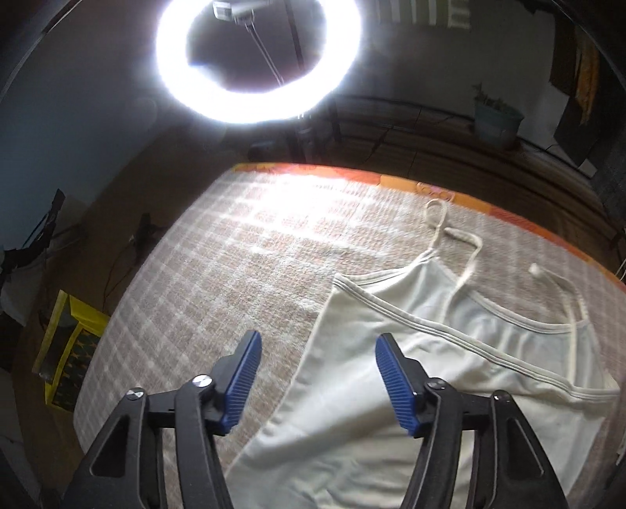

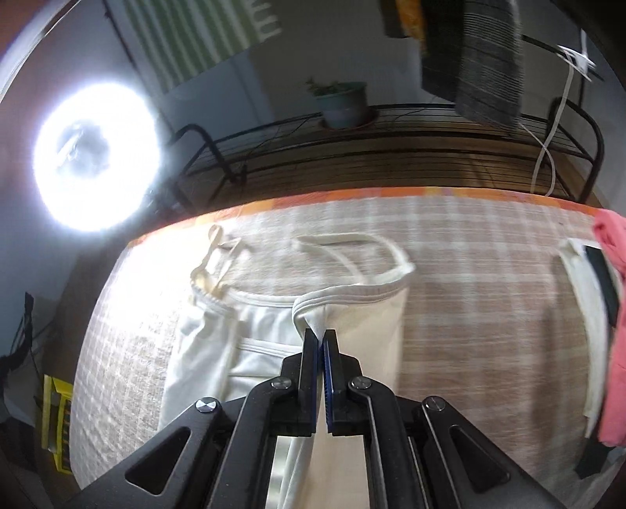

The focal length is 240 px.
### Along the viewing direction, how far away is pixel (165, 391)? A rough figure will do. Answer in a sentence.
It's about 0.19 metres away.

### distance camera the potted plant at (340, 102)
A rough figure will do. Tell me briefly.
0.52 metres.

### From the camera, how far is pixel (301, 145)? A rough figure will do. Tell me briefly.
Depth: 0.64 metres.

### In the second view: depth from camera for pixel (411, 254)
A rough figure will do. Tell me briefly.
Estimated at 0.22 metres.

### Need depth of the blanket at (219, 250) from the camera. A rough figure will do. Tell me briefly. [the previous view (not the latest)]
0.30 metres, roughly.

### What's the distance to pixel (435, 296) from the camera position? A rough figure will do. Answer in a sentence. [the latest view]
It's 0.19 metres away.

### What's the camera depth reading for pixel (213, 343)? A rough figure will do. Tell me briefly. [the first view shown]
Around 0.22 metres.

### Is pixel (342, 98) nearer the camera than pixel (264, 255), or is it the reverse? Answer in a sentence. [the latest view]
Pixel (264, 255) is closer.

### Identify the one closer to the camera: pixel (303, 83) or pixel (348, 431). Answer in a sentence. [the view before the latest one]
Pixel (348, 431) is the nearer one.

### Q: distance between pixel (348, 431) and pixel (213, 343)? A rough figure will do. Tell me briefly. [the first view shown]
Looks like 0.15 metres.

